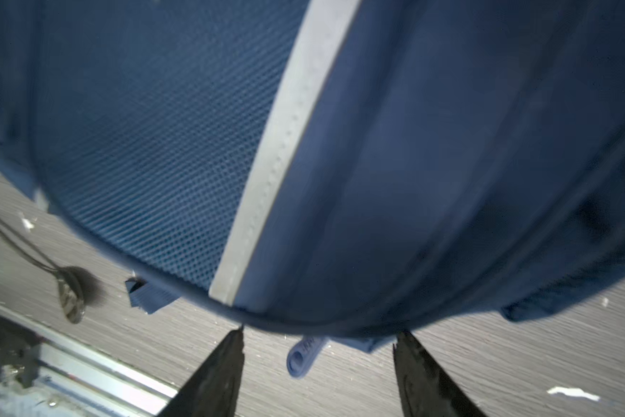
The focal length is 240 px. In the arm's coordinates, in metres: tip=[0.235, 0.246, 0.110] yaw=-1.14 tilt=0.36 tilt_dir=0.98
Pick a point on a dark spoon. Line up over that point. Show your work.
Dark spoon: pixel (70, 292)
Spot straight below the gripper: (344, 250)
Gap right in the picture ~ -0.258 m
Gap up in the picture ~ -0.049 m
Picture right, in the arm's axes = (cos(yaw), sin(yaw)) = (cos(-1.14), sin(-1.14)) = (0.418, -0.909)
Picture up, in the arm's axes = (-sin(yaw), cos(yaw)) = (0.909, 0.418)
Move = gap right * picture right + gap up * picture up = -0.258 * (0.418, -0.909) + (-0.049) * (0.909, 0.418) = (-0.152, 0.214) m
Target = tip + move = (0.235, 0.246) + (-0.152, 0.214) = (0.083, 0.460) m
Length of the move = sqrt((-0.152)**2 + 0.214**2) = 0.262 m
Lined up already (within 0.02 m)? 0.262 >= 0.02, so no
